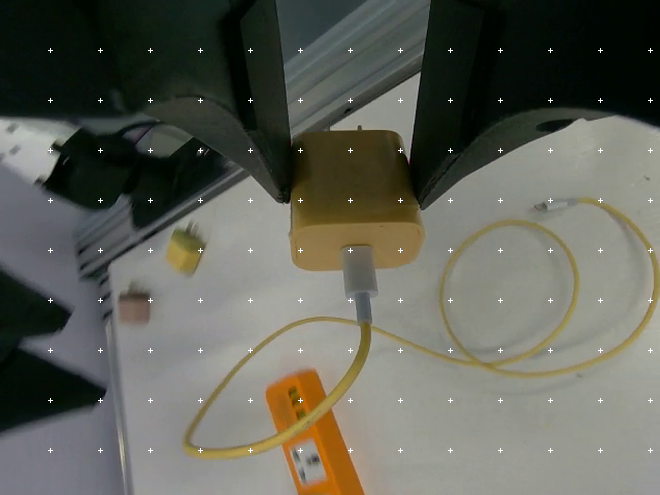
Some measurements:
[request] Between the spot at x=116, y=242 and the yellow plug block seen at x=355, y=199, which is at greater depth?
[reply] spot at x=116, y=242
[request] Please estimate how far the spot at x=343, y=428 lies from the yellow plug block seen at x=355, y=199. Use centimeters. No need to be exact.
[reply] 33
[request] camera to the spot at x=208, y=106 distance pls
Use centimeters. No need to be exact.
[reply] 6
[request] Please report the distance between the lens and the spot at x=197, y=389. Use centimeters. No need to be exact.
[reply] 51
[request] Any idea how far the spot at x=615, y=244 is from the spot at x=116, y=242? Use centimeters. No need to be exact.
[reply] 66
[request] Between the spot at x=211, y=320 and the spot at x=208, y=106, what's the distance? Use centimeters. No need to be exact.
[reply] 48
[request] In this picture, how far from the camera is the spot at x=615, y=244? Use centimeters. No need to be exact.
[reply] 28
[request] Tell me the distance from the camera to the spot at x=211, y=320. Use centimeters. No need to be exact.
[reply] 51
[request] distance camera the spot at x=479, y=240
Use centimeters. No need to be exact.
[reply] 33
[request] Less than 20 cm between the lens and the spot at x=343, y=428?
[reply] Nope.
